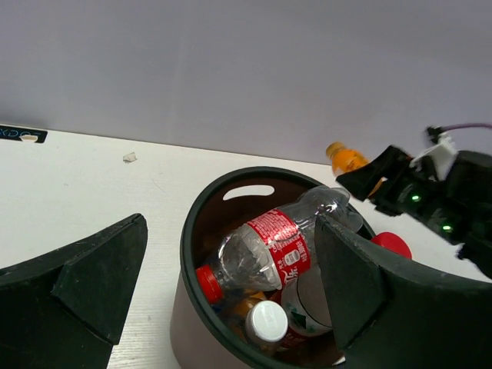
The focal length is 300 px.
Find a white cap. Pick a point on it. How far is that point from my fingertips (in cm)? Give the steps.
Where the fingertips would meet: pixel (229, 221), depth ≈ 14.9 cm
White cap: pixel (267, 322), depth ≈ 23.2 cm
Forward = object depth − fingertip depth = 23.2 − 14.9 = 8.3 cm
Right of the fingertips ≈ 2.6 cm
Down from the fingertips ≈ 8.7 cm
Straight-line distance = √(forward² + right² + down²) = √(8.3² + 2.6² + 8.7²) = 12.3 cm
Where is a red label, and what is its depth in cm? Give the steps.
Position in the image: (279, 232)
Edge pixels: (265, 213), (300, 274)
Span in the image = √((300 − 265)² + (274 − 213)²) = 70 px
True span ≈ 5.8 cm
Distance from the camera = focal length × true span / span in the image = 300 × 5.8 / 70 = 24.9 cm
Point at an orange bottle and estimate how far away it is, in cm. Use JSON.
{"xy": [346, 159], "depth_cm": 54.4}
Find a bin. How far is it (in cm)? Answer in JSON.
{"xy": [204, 344], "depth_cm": 24.9}
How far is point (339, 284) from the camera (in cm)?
11.2
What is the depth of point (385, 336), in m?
0.076
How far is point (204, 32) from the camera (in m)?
0.478
